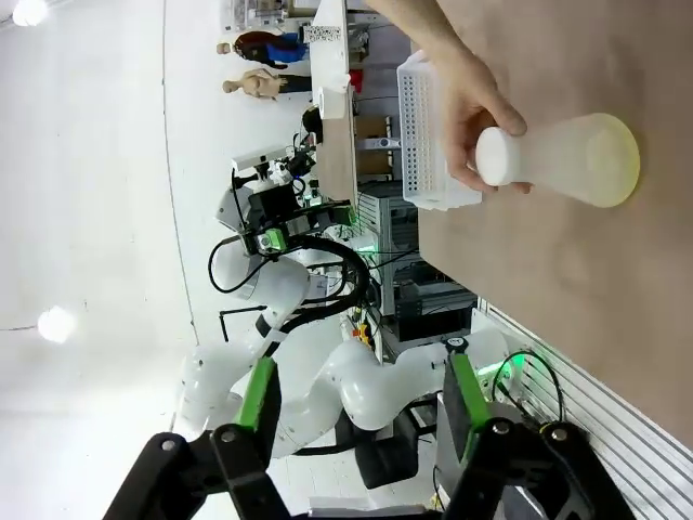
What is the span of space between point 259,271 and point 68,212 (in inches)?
178.68

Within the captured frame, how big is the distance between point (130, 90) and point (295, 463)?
166.63 inches

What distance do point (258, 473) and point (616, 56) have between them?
47.2 centimetres

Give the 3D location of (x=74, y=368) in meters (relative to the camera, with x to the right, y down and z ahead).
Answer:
(-3.295, 1.223, 3.764)

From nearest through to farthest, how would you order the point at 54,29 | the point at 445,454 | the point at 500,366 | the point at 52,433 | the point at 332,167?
the point at 500,366, the point at 445,454, the point at 332,167, the point at 52,433, the point at 54,29

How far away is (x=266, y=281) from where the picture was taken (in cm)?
65.9

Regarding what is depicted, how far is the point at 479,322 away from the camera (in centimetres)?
94.3

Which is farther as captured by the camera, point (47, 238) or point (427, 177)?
point (47, 238)

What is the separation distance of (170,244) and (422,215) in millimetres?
4033

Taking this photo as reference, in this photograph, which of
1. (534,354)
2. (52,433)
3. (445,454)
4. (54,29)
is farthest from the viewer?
(54,29)

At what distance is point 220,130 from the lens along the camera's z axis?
4.158 metres

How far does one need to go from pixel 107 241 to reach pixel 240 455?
485.3 cm

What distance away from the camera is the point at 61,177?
368.2 centimetres

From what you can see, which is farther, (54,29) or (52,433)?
(54,29)

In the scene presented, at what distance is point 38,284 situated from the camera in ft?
12.506

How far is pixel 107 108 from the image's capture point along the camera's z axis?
12.103 feet

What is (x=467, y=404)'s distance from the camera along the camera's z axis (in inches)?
4.48

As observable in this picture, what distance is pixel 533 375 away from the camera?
747 mm

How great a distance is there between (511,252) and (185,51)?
15.164ft

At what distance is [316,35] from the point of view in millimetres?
1502

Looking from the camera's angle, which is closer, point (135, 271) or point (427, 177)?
point (427, 177)

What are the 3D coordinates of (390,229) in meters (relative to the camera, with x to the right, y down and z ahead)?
(0.195, -0.178, 1.843)

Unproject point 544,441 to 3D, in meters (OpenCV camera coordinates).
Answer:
(0.055, 0.049, 0.094)
